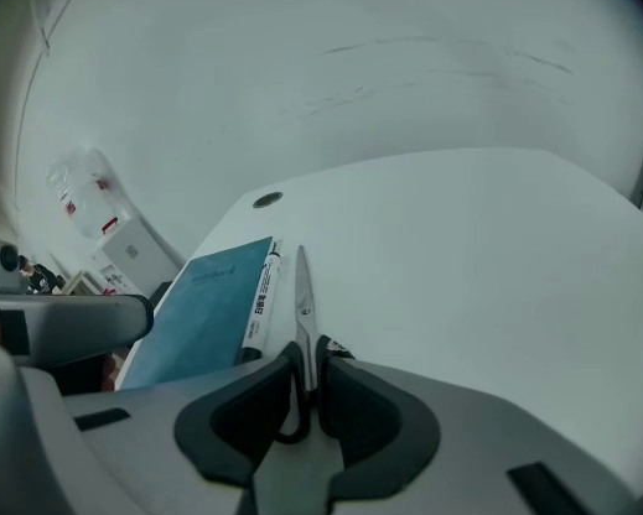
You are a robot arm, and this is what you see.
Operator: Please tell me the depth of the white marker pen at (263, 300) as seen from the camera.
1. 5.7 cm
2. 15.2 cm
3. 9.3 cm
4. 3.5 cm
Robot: 2
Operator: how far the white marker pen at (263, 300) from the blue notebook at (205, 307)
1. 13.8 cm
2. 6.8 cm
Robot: 2
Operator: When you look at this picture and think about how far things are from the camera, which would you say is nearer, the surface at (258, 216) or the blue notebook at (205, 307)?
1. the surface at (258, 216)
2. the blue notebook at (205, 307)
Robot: 2
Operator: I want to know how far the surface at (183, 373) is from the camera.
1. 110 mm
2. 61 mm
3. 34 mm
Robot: 1
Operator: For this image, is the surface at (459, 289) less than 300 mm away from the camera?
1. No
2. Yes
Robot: 2
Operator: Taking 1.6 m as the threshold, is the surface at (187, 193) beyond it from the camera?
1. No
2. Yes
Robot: 1
